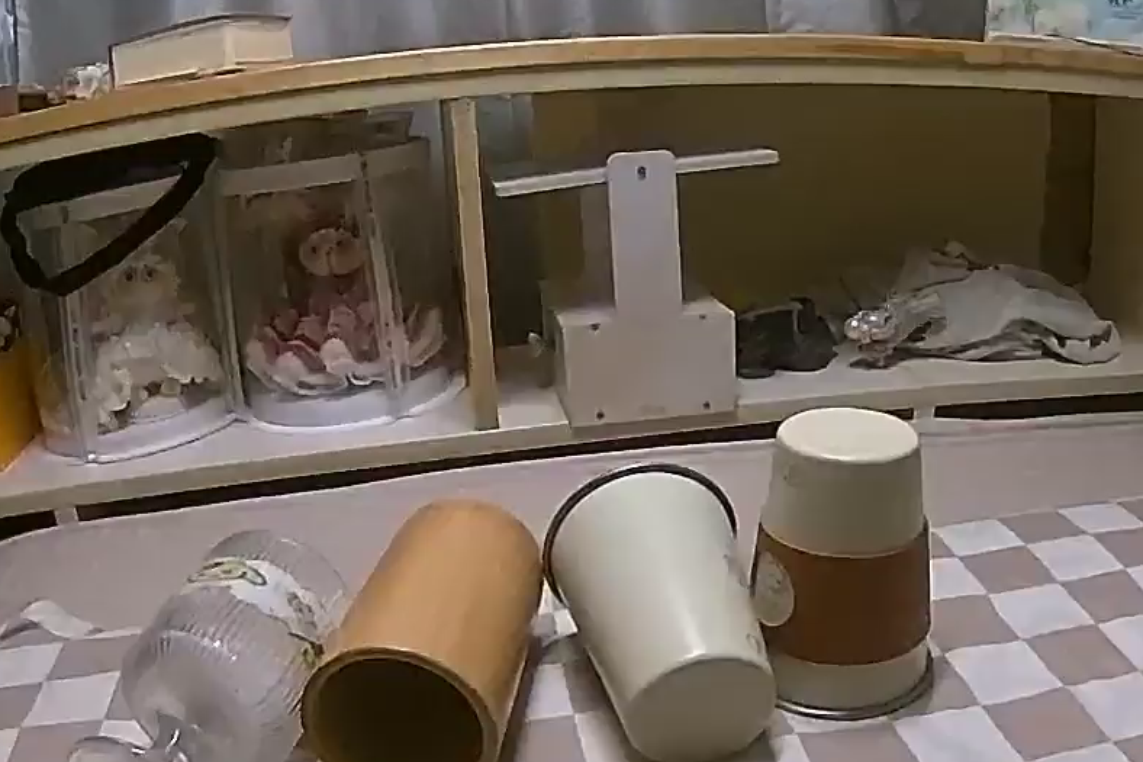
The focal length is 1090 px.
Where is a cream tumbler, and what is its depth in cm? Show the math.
Location: (840, 591)
Opposite edges: (838, 408), (842, 715)
Apparent span = √((842 - 838)² + (715 - 408)²) = 307 px
Actual span ≈ 12.2 cm
Distance = focal length · actual span / apparent span = 1090 · 12.2 / 307 = 43.3 cm
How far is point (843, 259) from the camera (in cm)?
106.2
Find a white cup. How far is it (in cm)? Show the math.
Location: (638, 552)
Opposite edges: (581, 636), (747, 595)
Apparent span = √((747 - 581)² + (636 - 595)²) = 171 px
Actual span ≈ 6.5 cm
Distance = focal length · actual span / apparent span = 1090 · 6.5 / 171 = 41.4 cm
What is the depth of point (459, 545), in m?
0.430
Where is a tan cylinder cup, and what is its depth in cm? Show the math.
Location: (430, 636)
Opposite edges: (340, 627), (522, 678)
Apparent span = √((522 - 340)² + (678 - 627)²) = 189 px
Actual span ≈ 6.8 cm
Distance = focal length · actual span / apparent span = 1090 · 6.8 / 189 = 39.2 cm
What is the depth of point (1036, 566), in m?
0.512
